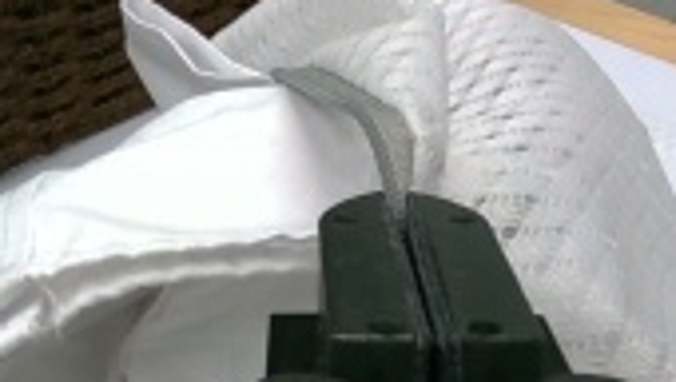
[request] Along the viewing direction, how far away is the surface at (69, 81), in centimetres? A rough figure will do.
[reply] About 33 centimetres
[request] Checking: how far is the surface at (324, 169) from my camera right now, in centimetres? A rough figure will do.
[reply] About 14 centimetres
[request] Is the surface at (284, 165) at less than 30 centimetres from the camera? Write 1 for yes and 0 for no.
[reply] 1
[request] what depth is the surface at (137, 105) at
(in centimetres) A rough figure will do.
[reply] About 36 centimetres
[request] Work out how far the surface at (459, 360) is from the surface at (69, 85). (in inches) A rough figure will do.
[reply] About 11 inches
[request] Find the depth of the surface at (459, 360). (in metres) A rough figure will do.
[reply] About 0.08 metres
